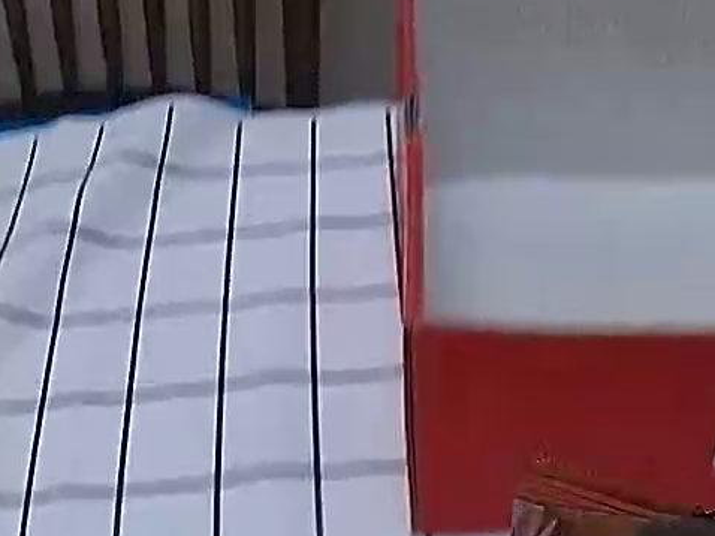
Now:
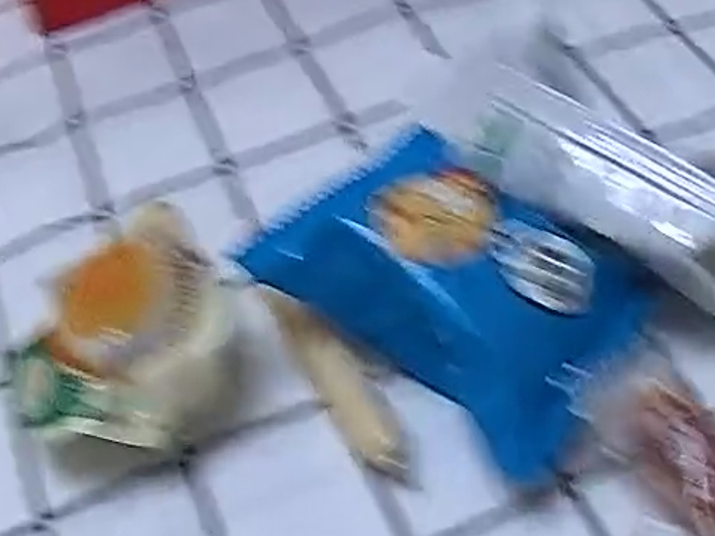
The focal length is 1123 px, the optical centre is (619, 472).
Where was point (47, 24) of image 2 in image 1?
[420, 528]
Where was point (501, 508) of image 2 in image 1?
out of view
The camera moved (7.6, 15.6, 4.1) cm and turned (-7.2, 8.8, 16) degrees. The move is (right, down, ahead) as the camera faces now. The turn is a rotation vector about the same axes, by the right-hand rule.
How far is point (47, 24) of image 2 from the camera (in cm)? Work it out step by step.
In image 1: (420, 528)
Lens distortion: too large to triangulate
Depth ≈ 33.3 cm
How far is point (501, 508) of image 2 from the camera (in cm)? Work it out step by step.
In image 1: out of view, so can't triangulate
Depth ≈ 24.7 cm
